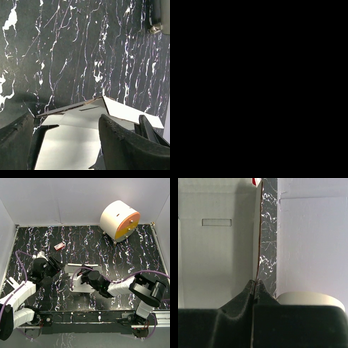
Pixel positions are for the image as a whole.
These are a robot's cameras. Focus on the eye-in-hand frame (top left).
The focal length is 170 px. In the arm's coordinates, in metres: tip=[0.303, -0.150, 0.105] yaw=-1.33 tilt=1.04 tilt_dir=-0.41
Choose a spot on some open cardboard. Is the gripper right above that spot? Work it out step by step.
Open cardboard: pixel (69, 154)
Spot straight below the gripper: (13, 105)
Gap right in the picture ≈ 0.098 m
Gap up in the picture ≈ -0.098 m
Picture right, in the arm's axes = (cos(yaw), sin(yaw)) = (cos(-1.33), sin(-1.33)) = (0.238, -0.971)
Picture up, in the arm's axes = (-sin(yaw), cos(yaw)) = (0.971, 0.238)
Move = gap right · picture right + gap up · picture up = 0.098 · (0.238, -0.971) + (-0.098) · (0.971, 0.238) = (-0.072, -0.118) m
Target = tip + move = (0.303, -0.150) + (-0.072, -0.118) = (0.231, -0.268) m
Distance to move = √((-0.072)² + (-0.118)²) = 0.138 m
Lined up (within 0.02 m)? 0.138 ≥ 0.02, so no
